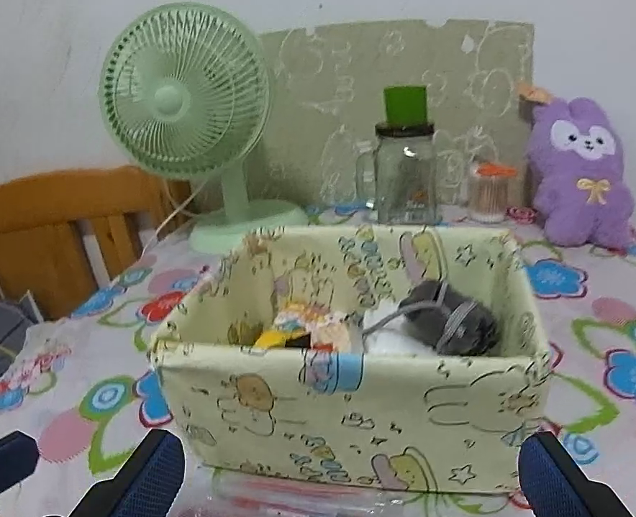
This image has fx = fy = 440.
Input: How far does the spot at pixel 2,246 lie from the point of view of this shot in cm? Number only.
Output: 91.7
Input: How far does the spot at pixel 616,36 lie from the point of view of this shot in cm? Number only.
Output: 47.8
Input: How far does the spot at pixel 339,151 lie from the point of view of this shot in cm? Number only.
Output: 67.0
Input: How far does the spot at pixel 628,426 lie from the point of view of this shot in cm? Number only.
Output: 22.5
